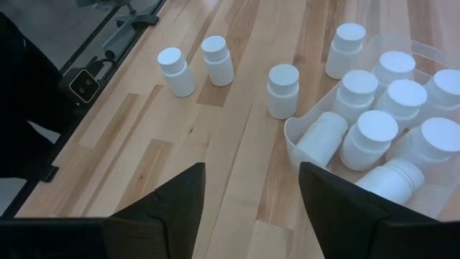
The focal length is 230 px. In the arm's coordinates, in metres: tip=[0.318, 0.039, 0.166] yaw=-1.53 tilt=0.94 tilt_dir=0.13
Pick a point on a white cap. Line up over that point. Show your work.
White cap: at (283, 75)
Where the gripper would land: (260, 235)
Error right in the image ~ 0.040 m
Error up in the image ~ 0.167 m
Image right, in the arm's axes = (cos(yaw), sin(yaw)) = (cos(-1.53), sin(-1.53)) = (0.041, -0.999)
Image up, in the arm's axes = (-sin(yaw), cos(yaw)) = (0.999, 0.041)
Move = error right * image right + error up * image up = 0.040 * (0.041, -0.999) + 0.167 * (0.999, 0.041) = (0.168, -0.033) m
Target = tip + move = (0.318, 0.039) + (0.168, -0.033) = (0.486, 0.006) m
Distance to move = sqrt(0.168**2 + (-0.033)**2) = 0.171 m
Lined up before moving (within 0.02 m)? 0.171 >= 0.02, so no
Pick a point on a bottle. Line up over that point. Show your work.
Bottle: at (218, 57)
Where the gripper would land: (260, 235)
Error right in the image ~ -0.045 m
Error up in the image ~ 0.225 m
Image right, in the arm's axes = (cos(yaw), sin(yaw)) = (cos(-1.53), sin(-1.53)) = (0.041, -0.999)
Image up, in the arm's axes = (-sin(yaw), cos(yaw)) = (0.999, 0.041)
Move = error right * image right + error up * image up = -0.045 * (0.041, -0.999) + 0.225 * (0.999, 0.041) = (0.223, 0.054) m
Target = tip + move = (0.318, 0.039) + (0.223, 0.054) = (0.541, 0.093) m
Distance to move = sqrt(0.223**2 + 0.054**2) = 0.229 m
Lined up before moving (within 0.02 m)? 0.229 >= 0.02, so no
